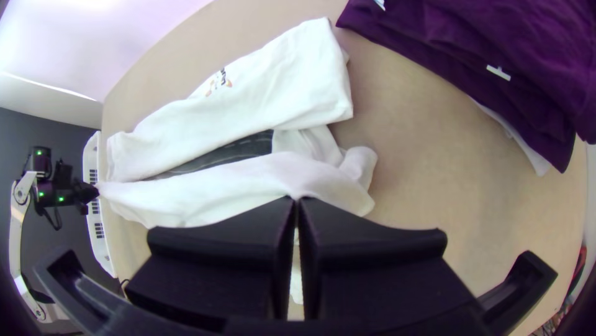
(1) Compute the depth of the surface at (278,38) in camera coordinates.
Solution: 8.6in
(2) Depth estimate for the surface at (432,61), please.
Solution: 7.1in
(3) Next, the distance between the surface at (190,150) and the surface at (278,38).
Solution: 7.4in
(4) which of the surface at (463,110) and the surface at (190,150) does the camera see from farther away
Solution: The surface at (190,150)
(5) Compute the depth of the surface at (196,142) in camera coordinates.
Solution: 10.5in
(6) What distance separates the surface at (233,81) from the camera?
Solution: 9.3in
